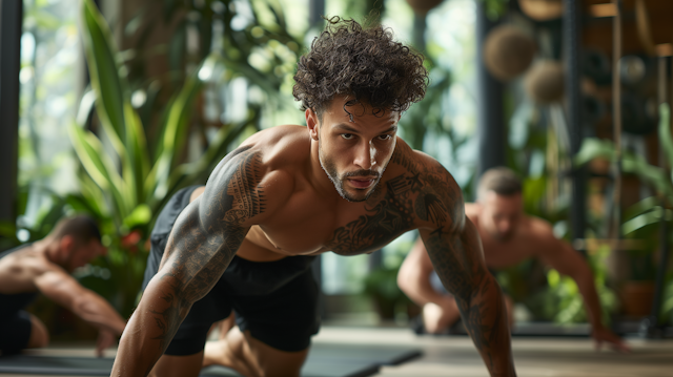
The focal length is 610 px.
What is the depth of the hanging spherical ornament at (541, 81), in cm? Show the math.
Edge pixels: (543, 59), (543, 103)
Physical size ~ 28.7 cm
Size in the image = 103 - 59 = 44 px
Depth = focal length * physical size / size in the image = 610 * 28.7 / 44 = 397.9 cm
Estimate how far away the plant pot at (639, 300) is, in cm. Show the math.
Edge pixels: (637, 280), (637, 316)
Physical size ~ 23.3 cm
Size in the image = 316 - 280 = 36 px
Depth = focal length * physical size / size in the image = 610 * 23.3 / 36 = 394.8 cm
